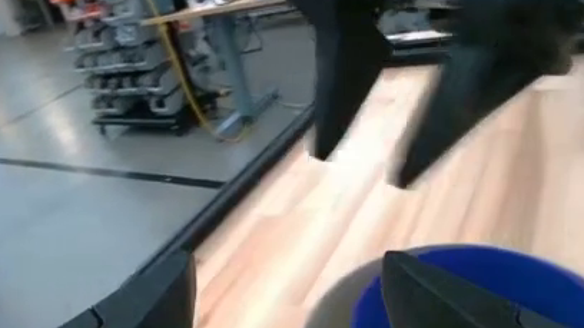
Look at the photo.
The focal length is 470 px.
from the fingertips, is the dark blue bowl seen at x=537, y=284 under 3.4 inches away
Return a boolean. False
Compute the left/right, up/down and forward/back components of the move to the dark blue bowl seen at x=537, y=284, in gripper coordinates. 5.4 inches right / 2.7 inches down / 4.3 inches forward
